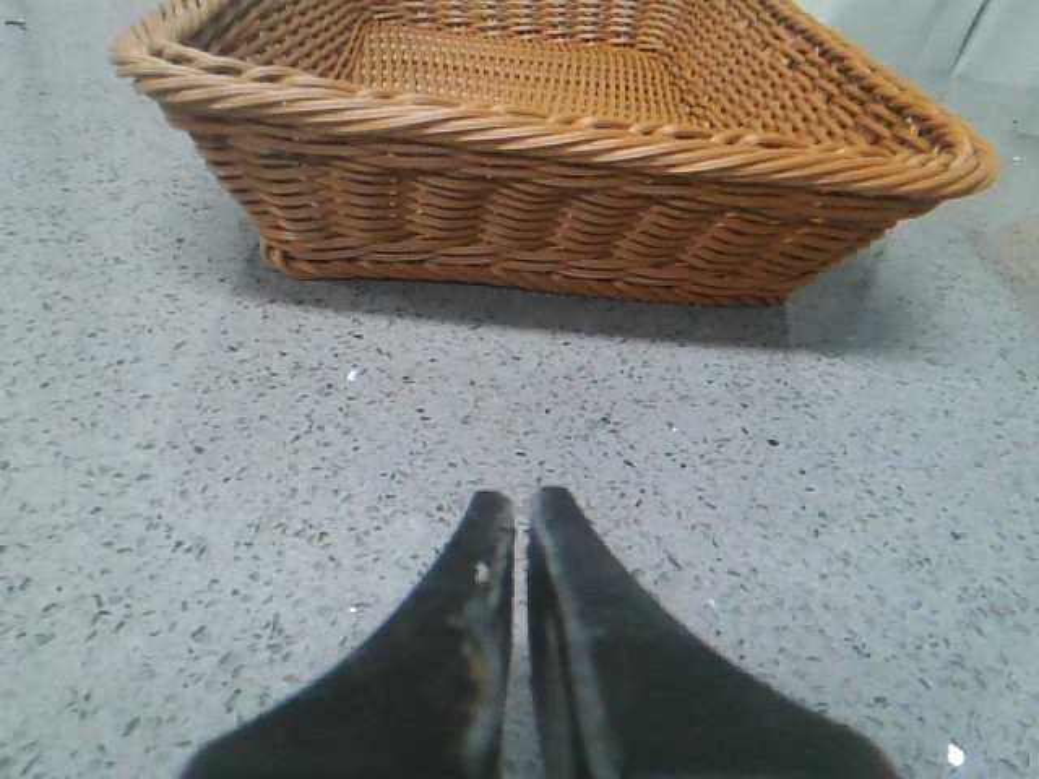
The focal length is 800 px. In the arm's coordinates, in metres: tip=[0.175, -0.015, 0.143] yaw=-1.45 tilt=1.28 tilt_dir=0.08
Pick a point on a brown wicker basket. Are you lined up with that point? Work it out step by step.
Brown wicker basket: pixel (655, 150)
Where the gripper would land if lowered straight down: (479, 725)
Error right in the picture ≈ 0.030 m
Error up in the picture ≈ 0.113 m
Picture right, in the arm's axes = (cos(yaw), sin(yaw)) = (cos(-1.45), sin(-1.45)) = (0.121, -0.993)
Picture up, in the arm's axes = (-sin(yaw), cos(yaw)) = (0.993, 0.121)
Move = error right * picture right + error up * picture up = 0.030 * (0.121, -0.993) + 0.113 * (0.993, 0.121) = (0.116, -0.016) m
New position = tip + move = (0.175, -0.015) + (0.116, -0.016) = (0.291, -0.031) m
Length of the move = sqrt(0.116^2 + (-0.016)^2) = 0.117 m
Lined up (within 0.02 m)? 0.117 >= 0.02, so no
